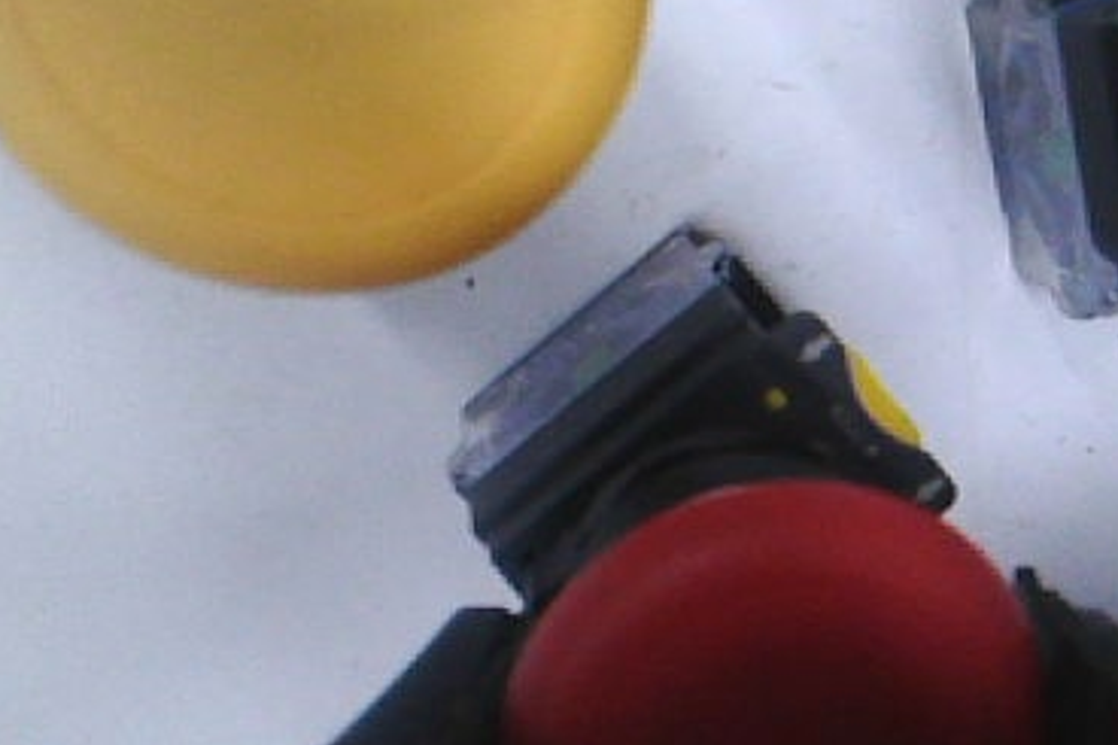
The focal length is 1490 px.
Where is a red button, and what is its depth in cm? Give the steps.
Position in the image: (776, 719)
Endpoints: (505, 735), (1037, 735)
Size in the image = 1037 − 505 = 532 px
Real size ≈ 3.8 cm
Depth = focal length × real size ÷ size in the image = 1490 × 3.8 ÷ 532 = 10.6 cm
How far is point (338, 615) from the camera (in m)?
0.170
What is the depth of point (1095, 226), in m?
0.154
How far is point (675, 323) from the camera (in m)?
0.138
